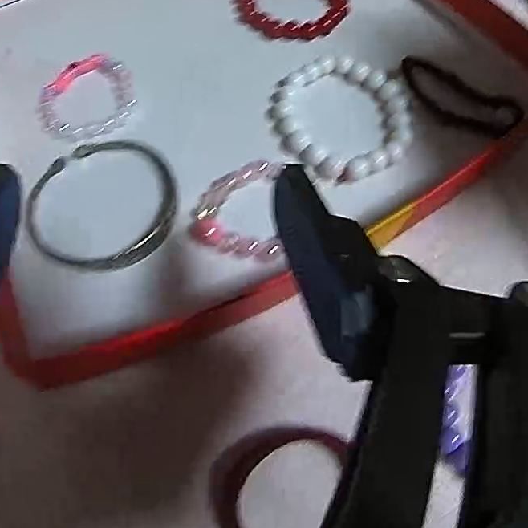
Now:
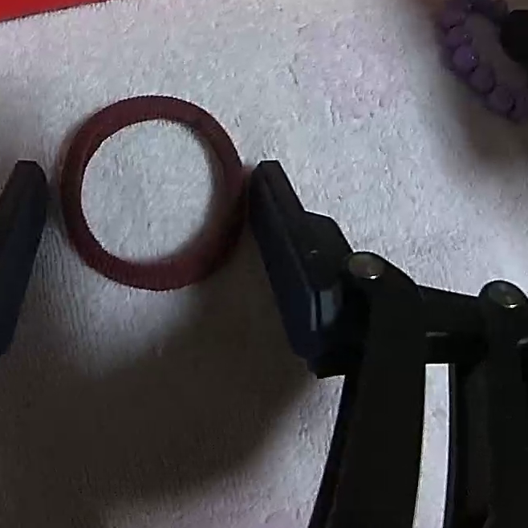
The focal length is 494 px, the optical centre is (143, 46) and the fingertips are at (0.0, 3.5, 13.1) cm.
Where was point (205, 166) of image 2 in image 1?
[331, 468]
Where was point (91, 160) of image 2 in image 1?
[243, 486]
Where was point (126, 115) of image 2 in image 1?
[266, 445]
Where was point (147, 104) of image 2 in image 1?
[282, 433]
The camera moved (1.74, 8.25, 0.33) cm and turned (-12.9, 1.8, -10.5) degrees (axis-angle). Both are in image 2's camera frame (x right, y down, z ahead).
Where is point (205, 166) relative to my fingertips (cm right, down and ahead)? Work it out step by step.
Match in image 1: (331, 468)
Lens distortion: too large to triangulate
Estimated depth: about 12.8 cm
Right of the camera = (x - centre x) * depth / focal length = (205 - 143) * 12.8 / 494 = 1.6 cm
Down from the camera = (y - centre y) * depth / focal length = (166 - 46) * 12.8 / 494 = 3.1 cm
Offset = (right, down, depth) - fingertips = (1.6, 3.1, 12.8) - (0.0, 3.5, 13.1) = (1.6, -0.4, -0.3) cm
Between the fingers? yes
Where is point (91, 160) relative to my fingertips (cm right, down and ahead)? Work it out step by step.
Match in image 1: (243, 486)
Lens distortion: too large to triangulate
Estimated depth: about 13.0 cm
Right of the camera = (x - centre x) * depth / focal length = (91 - 143) * 13.0 / 494 = -1.4 cm
Down from the camera = (y - centre y) * depth / focal length = (160 - 46) * 13.0 / 494 = 3.0 cm
Offset = (right, down, depth) - fingertips = (-1.4, 3.0, 13.0) - (0.0, 3.5, 13.1) = (-1.4, -0.5, -0.1) cm
Between the fingers? yes
